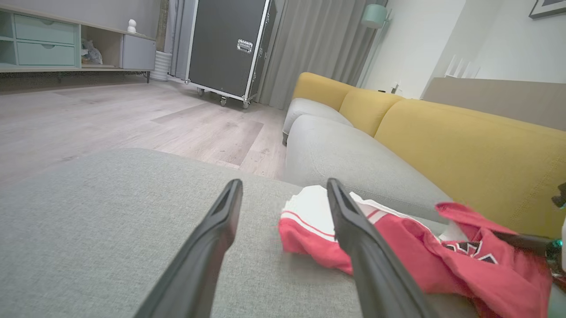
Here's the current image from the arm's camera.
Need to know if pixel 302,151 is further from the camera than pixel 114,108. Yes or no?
No
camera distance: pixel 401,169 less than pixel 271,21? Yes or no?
Yes
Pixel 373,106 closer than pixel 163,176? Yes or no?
No
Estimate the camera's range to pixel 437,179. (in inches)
~36.0 inches
